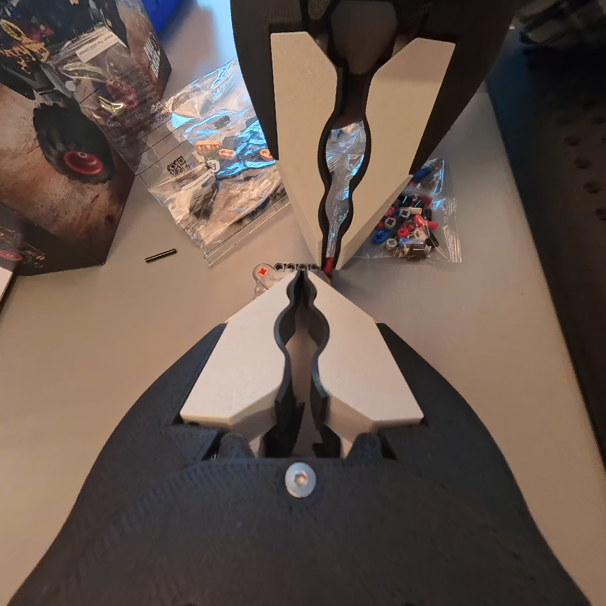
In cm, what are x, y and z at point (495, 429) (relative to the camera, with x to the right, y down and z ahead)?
(10.4, 6.8, 13.7)

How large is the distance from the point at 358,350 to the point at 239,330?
0.043m

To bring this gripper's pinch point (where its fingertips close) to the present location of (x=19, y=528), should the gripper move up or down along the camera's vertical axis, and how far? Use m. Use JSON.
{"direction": "down", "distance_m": 0.138}

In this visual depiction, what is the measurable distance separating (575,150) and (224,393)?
10.64 inches

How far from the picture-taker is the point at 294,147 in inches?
4.39

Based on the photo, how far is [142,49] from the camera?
0.244 m

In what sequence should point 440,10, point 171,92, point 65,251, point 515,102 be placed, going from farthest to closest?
1. point 171,92
2. point 515,102
3. point 65,251
4. point 440,10

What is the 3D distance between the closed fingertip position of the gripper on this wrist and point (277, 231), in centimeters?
6.4

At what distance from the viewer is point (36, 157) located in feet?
0.501

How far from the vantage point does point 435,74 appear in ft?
0.292

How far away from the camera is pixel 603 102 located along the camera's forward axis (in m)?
0.190

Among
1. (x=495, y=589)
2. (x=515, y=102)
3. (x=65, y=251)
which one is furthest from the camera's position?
(x=515, y=102)

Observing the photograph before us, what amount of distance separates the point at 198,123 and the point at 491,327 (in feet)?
0.938

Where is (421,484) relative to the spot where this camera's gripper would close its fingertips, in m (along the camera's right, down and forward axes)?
(0.022, 0.050, -0.103)

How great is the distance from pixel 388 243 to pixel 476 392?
107mm

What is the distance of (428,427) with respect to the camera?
0.203 ft

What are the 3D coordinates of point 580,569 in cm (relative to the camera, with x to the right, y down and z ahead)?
(12.5, 11.9, 11.4)

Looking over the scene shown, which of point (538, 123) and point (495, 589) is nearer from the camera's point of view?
point (495, 589)

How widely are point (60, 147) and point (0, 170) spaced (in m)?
0.043

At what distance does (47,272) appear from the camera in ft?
0.653

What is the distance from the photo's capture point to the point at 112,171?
0.679 feet

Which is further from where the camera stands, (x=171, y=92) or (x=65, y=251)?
(x=171, y=92)

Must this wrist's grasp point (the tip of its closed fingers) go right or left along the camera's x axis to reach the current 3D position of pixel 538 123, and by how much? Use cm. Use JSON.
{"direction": "right", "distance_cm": 17.8}

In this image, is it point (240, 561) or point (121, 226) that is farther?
point (121, 226)

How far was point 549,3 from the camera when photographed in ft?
0.572

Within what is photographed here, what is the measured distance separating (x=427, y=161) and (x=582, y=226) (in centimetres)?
10.8

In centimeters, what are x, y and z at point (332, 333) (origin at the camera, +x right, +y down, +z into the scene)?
(1.0, 1.1, 9.1)
